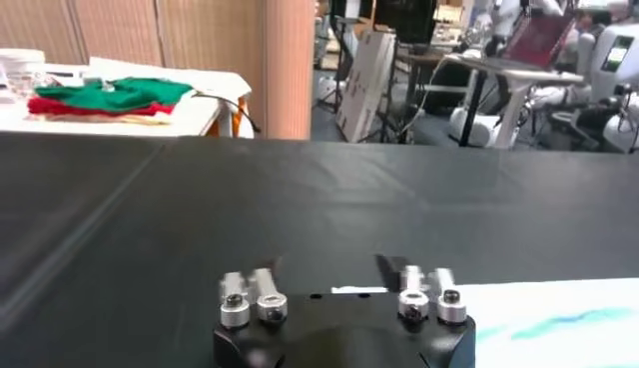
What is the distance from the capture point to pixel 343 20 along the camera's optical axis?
277.8cm

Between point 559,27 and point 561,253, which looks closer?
point 561,253

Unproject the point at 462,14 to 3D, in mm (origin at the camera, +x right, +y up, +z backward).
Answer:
(2637, 3139, -5998)

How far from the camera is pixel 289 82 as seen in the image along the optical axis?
60.32 inches

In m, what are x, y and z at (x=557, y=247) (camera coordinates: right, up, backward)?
(0.249, -0.065, -0.340)

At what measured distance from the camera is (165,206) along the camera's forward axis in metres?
0.361

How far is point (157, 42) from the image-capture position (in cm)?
144.9

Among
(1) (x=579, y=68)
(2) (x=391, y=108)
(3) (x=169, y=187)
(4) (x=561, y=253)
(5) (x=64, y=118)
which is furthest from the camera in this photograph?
(2) (x=391, y=108)

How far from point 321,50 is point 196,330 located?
219.93 inches

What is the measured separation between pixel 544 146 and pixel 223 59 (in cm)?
294.0

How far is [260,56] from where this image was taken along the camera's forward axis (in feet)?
5.662

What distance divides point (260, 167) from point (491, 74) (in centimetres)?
323.0

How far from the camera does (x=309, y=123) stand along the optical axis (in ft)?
4.898

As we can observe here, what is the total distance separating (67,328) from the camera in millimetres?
226

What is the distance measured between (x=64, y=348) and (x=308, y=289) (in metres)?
0.170

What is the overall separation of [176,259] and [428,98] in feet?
12.649

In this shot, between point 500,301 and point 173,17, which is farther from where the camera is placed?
point 173,17

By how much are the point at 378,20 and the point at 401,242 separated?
6.735ft

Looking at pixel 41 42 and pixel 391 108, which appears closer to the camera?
pixel 41 42

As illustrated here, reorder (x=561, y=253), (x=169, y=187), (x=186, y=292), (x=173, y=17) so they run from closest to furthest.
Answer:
(x=186, y=292)
(x=561, y=253)
(x=169, y=187)
(x=173, y=17)

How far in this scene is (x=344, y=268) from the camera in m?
0.295

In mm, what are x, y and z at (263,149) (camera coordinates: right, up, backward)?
(-88, 55, -509)

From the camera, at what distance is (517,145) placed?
2.957 meters
